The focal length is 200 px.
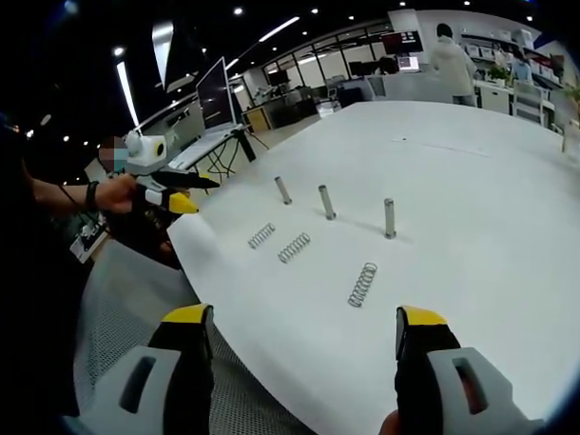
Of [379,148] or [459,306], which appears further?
[379,148]

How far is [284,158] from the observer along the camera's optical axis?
62.5cm

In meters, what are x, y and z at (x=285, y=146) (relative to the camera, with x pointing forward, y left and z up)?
(0.732, 0.018, 0.271)

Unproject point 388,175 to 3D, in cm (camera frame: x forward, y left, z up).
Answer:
(35.7, -19.3, 8.4)

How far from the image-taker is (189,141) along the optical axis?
5.028 meters

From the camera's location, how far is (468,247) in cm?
17.9

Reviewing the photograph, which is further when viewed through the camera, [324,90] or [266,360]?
[324,90]

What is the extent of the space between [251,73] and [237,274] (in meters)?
6.571

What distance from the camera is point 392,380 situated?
0.389 ft

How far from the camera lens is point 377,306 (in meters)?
0.185

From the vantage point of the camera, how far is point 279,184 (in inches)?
14.80

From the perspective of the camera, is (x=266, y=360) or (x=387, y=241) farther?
(x=387, y=241)

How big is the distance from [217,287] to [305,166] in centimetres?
37.2

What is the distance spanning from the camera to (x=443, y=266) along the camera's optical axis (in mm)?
181

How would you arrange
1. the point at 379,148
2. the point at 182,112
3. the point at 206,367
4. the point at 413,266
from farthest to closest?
the point at 182,112 > the point at 379,148 > the point at 413,266 > the point at 206,367

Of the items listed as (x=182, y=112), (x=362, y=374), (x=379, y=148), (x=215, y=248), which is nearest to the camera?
(x=362, y=374)

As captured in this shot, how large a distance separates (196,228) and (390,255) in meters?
0.444

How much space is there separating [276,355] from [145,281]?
10.12 inches

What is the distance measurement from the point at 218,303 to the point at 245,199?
284mm

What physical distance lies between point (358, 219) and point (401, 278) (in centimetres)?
12.3

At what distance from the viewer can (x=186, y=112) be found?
190.47 inches

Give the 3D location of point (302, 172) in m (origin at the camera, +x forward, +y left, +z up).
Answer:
(0.491, -0.031, 0.111)

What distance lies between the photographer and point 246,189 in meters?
0.540
